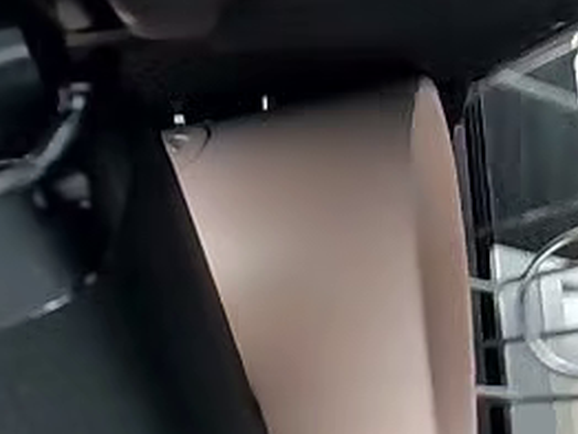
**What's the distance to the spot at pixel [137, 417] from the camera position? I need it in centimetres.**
I'd estimate 6.1 centimetres.

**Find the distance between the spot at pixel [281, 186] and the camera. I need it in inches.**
Maybe 3.4 inches.

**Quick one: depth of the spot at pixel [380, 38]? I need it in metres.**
Its depth is about 0.074 metres.

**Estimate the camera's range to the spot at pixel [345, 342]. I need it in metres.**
Its depth is about 0.080 metres.

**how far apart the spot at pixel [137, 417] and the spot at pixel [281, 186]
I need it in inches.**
1.5 inches or so.

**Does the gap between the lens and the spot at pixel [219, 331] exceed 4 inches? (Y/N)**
N.

